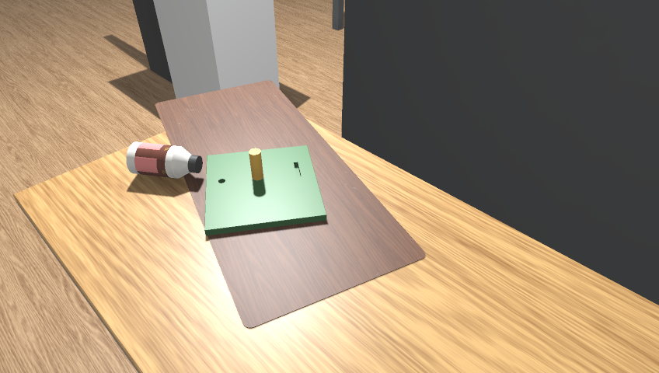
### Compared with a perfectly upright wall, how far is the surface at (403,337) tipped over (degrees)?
90°.

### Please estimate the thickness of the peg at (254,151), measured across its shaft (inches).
0.8 inches.

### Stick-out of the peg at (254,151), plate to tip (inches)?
2.1 inches.

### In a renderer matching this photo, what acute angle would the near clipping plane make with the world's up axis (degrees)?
39°.

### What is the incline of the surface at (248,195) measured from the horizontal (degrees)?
0°.

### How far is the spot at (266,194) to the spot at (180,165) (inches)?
6.0 inches.

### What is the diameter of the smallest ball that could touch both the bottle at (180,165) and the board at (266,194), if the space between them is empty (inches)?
0.3 inches.

